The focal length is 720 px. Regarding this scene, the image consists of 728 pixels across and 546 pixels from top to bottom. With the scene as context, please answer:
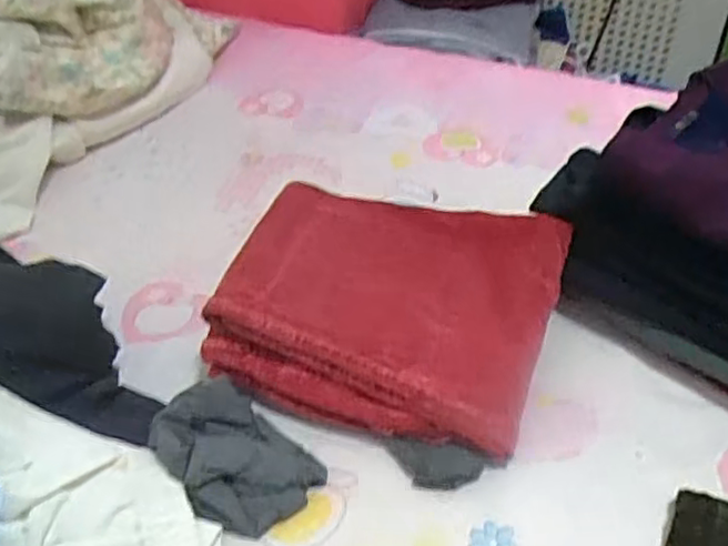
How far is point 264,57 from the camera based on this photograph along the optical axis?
1.274 meters

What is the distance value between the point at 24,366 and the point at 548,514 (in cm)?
48.3

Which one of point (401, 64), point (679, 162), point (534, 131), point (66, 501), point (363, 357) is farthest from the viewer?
point (401, 64)

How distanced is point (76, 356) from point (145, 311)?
0.451 feet

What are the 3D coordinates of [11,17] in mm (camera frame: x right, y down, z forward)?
(-494, -359, 1010)

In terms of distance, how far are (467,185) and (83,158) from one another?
1.840 feet

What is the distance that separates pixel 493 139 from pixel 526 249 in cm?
37.2

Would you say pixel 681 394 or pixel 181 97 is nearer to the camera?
pixel 681 394

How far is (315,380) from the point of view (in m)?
0.648

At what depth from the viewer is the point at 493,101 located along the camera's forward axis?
44.31 inches

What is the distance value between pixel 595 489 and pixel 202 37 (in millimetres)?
973

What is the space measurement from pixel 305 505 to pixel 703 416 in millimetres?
371

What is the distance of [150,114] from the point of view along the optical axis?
111.1 centimetres

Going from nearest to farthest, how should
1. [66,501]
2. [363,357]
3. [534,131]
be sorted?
[66,501] → [363,357] → [534,131]

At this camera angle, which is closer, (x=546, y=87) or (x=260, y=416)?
(x=260, y=416)

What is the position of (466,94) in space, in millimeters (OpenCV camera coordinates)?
(162, -281, 1135)

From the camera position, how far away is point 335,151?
3.545 ft

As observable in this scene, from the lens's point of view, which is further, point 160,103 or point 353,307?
point 160,103

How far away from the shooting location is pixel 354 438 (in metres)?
0.652

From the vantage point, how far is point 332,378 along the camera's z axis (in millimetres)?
643

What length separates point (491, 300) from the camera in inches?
27.50

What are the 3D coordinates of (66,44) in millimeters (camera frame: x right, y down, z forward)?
(-430, -329, 1038)

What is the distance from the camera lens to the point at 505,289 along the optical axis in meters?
0.702
